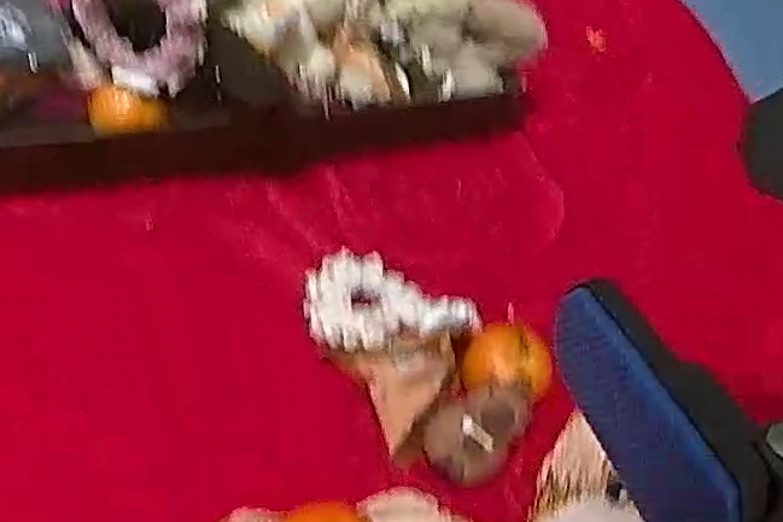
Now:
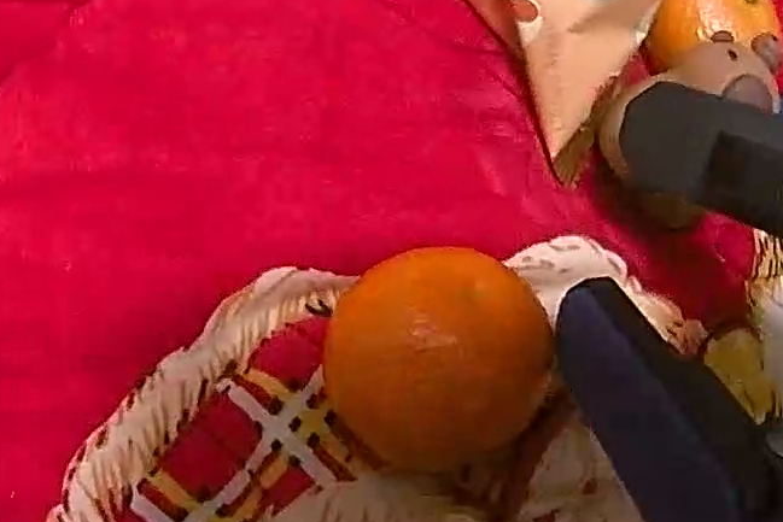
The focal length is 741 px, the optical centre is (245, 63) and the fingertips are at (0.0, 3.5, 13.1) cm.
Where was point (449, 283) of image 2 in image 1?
[320, 513]
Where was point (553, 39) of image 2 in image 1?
[385, 393]
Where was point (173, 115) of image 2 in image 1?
[185, 439]
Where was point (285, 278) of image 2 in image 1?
[245, 513]
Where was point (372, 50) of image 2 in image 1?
[289, 402]
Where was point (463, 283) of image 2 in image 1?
[327, 513]
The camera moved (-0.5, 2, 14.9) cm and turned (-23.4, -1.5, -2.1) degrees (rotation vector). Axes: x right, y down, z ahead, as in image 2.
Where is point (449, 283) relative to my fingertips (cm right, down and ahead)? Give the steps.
Same point in image 1: (320, 513)
Lens distortion: large, but it mostly cancels out here
With the camera's turn undone = (320, 513) rotated by (23.4, 1.5, 2.1) degrees = (319, 168)
Shift in x = 319 - 449 = -130 px
Pixels from centre = 319 - 245 = 74 px
Depth = (focal length * move right - pixels from centre * move ahead) / shift = (741 * (-0.5) - 74 * 14.9) / (-130) = (-370.5 - 1102.6) / (-130) = -1473.1 / (-130) = 11.3 cm
Right of the camera ~ 3.3 cm
Down from the camera ~ 3.6 cm
From the fingertips = (right, down, depth) - fingertips = (3.3, 3.6, 11.3) - (0.0, 3.5, 13.1) = (3.3, 0.1, -1.8) cm
Is that point where the fingertips would close? maybe
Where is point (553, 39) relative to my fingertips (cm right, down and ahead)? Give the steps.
Same point in image 1: (385, 393)
Lens distortion: large, but it mostly cancels out here
With the camera's turn undone = (385, 393) rotated by (23.4, 1.5, 2.1) degrees = (386, 76)
Shift in x = 386 - 553 = -167 px
Pixels from centre = 386 - 245 = 141 px
Depth = (focal length * move right - pixels from centre * move ahead) / shift = (741 * (-0.5) - 141 * 14.9) / (-167) = (-370.5 - 2100.9) / (-167) = -2471.4 / (-167) = 14.8 cm
Right of the camera ~ 6.5 cm
Down from the camera ~ -0.5 cm
From the fingertips = (right, down, depth) - fingertips = (6.5, -0.5, 14.8) - (0.0, 3.5, 13.1) = (6.5, -4.0, 1.7) cm
Is that point where the fingertips would close? no
